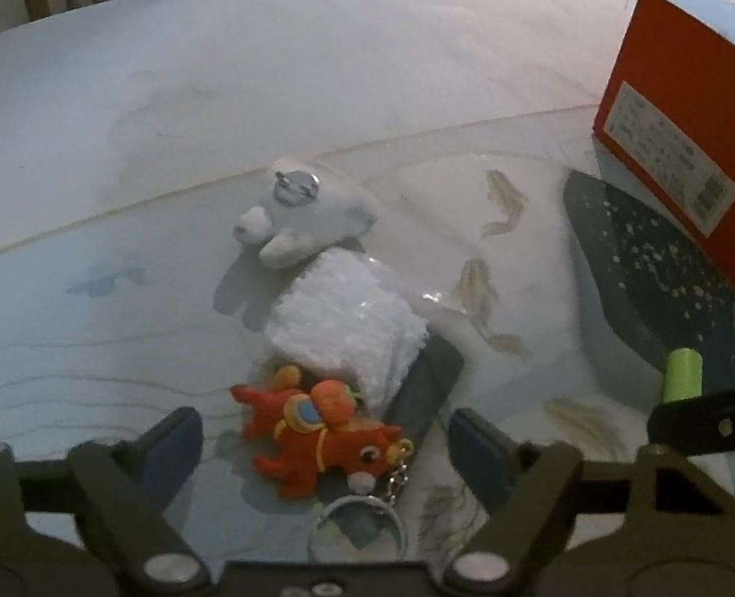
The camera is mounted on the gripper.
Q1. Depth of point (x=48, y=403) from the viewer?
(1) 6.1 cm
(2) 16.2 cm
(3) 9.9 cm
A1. (2)

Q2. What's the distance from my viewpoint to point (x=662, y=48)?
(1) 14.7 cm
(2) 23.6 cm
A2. (2)

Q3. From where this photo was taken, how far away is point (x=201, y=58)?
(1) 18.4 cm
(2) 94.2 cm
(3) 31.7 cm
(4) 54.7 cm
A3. (3)

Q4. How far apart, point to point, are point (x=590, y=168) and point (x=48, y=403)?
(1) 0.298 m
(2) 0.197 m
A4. (1)

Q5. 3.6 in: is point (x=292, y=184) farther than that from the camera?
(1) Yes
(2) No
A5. (1)

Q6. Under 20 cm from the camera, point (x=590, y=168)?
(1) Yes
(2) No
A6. (2)

